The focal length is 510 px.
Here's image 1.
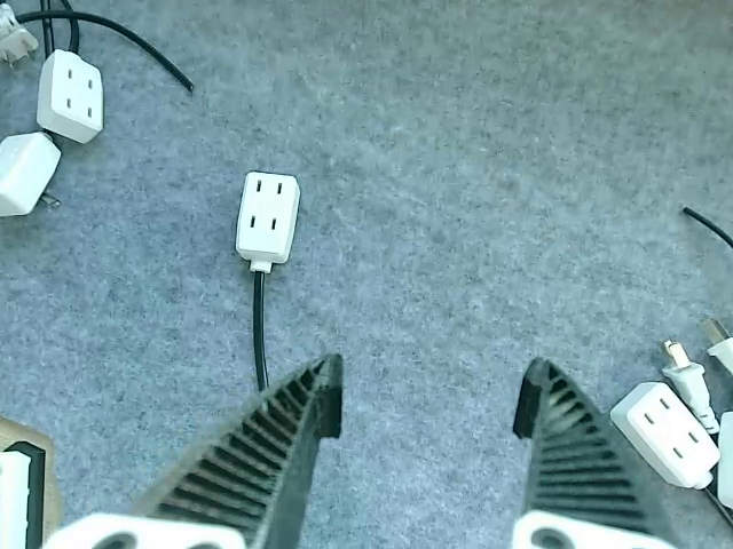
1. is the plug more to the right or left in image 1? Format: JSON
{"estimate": "left"}
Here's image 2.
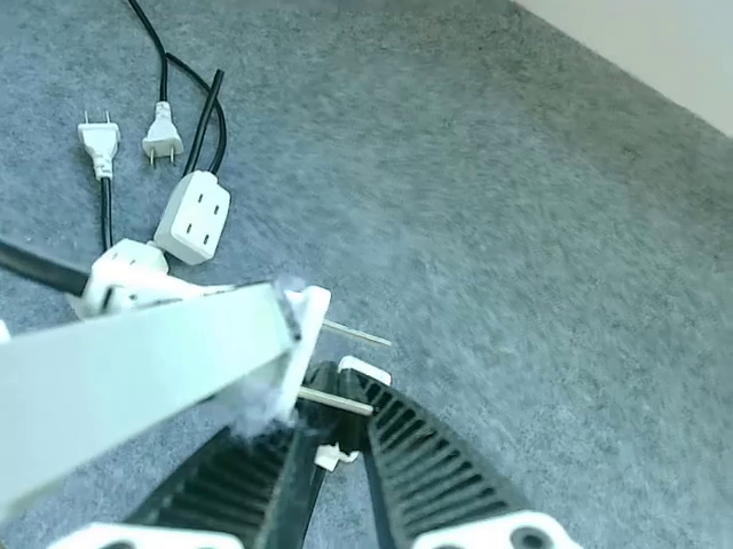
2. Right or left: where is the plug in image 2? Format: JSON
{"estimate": "left"}
